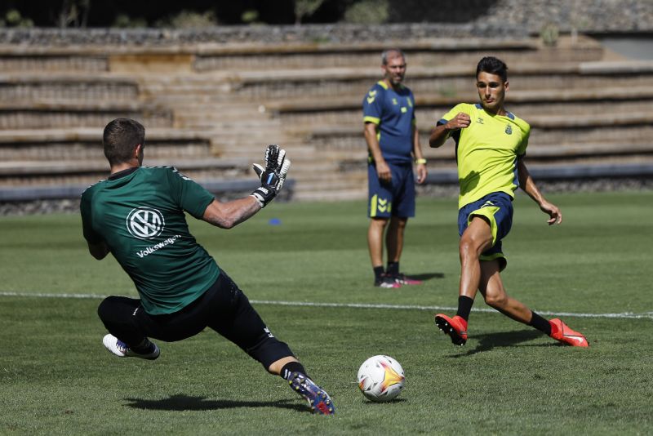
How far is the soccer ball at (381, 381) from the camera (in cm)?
1360.2
